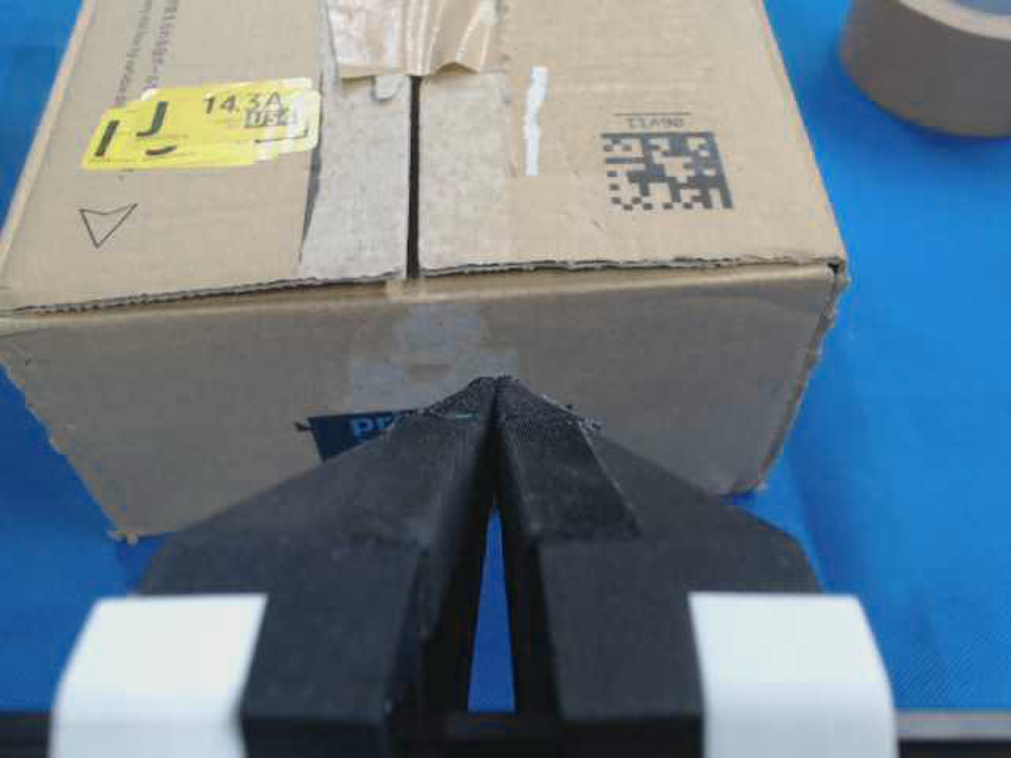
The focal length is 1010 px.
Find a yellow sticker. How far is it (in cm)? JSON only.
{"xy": [247, 122], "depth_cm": 27.1}
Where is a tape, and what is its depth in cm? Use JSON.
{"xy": [932, 59], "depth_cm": 41.2}
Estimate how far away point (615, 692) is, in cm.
6.2
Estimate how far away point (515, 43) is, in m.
0.293
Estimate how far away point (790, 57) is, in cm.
46.5
